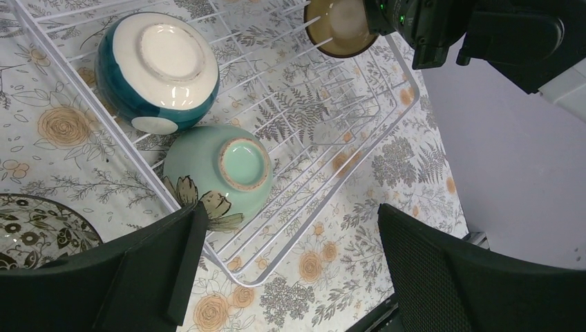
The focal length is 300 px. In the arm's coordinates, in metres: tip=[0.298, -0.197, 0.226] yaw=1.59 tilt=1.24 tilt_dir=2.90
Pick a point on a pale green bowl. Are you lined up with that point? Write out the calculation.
Pale green bowl: pixel (227, 173)
Where the gripper would land, going straight down: (171, 232)
Error right in the image ≈ 0.022 m
Error up in the image ≈ 0.051 m
Image right, in the arm's axes = (cos(yaw), sin(yaw)) = (cos(1.59), sin(1.59)) = (-0.019, 1.000)
Image up, in the arm's axes = (-sin(yaw), cos(yaw)) = (-1.000, -0.019)
Move = error right * image right + error up * image up = 0.022 * (-0.019, 1.000) + 0.051 * (-1.000, -0.019) = (-0.051, 0.021) m
New position = tip + move = (0.298, -0.197) + (-0.051, 0.021) = (0.247, -0.176) m
Distance to move = sqrt((-0.051)^2 + 0.021^2) = 0.055 m
Lined up (within 0.02 m)? 0.055 >= 0.02, so no
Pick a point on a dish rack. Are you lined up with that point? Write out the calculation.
Dish rack: pixel (311, 111)
Where the gripper would land, going straight down: (171, 232)
Error right in the image ≈ 0.191 m
Error up in the image ≈ 0.197 m
Image right, in the arm's axes = (cos(yaw), sin(yaw)) = (cos(1.59), sin(1.59)) = (-0.019, 1.000)
Image up, in the arm's axes = (-sin(yaw), cos(yaw)) = (-1.000, -0.019)
Move = error right * image right + error up * image up = 0.191 * (-0.019, 1.000) + 0.197 * (-1.000, -0.019) = (-0.201, 0.187) m
New position = tip + move = (0.298, -0.197) + (-0.201, 0.187) = (0.097, -0.010) m
Distance to move = sqrt((-0.201)^2 + 0.187^2) = 0.275 m
Lined up (within 0.02 m)? 0.275 >= 0.02, so no
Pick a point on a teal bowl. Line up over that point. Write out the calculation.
Teal bowl: pixel (157, 66)
Where the gripper would land, going straight down: (171, 232)
Error right in the image ≈ -0.052 m
Error up in the image ≈ 0.129 m
Image right, in the arm's axes = (cos(yaw), sin(yaw)) = (cos(1.59), sin(1.59)) = (-0.019, 1.000)
Image up, in the arm's axes = (-sin(yaw), cos(yaw)) = (-1.000, -0.019)
Move = error right * image right + error up * image up = -0.052 * (-0.019, 1.000) + 0.129 * (-1.000, -0.019) = (-0.128, -0.054) m
New position = tip + move = (0.298, -0.197) + (-0.128, -0.054) = (0.170, -0.251) m
Distance to move = sqrt((-0.128)^2 + (-0.054)^2) = 0.139 m
Lined up before the move (within 0.02 m)? 0.139 >= 0.02, so no
